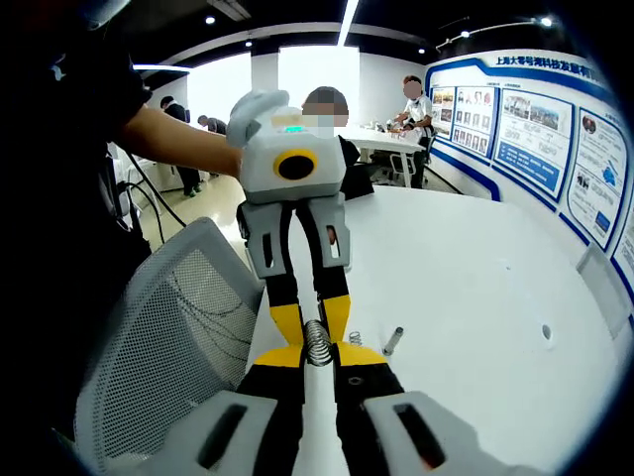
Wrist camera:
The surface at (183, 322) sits 21.9 centimeters from the camera.
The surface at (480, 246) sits 45.9 centimeters from the camera.
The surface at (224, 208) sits 238.2 centimeters from the camera.
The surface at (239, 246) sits 176.8 centimeters from the camera.
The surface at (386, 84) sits 326.7 centimeters from the camera.
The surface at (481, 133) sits 197.0 centimeters from the camera.
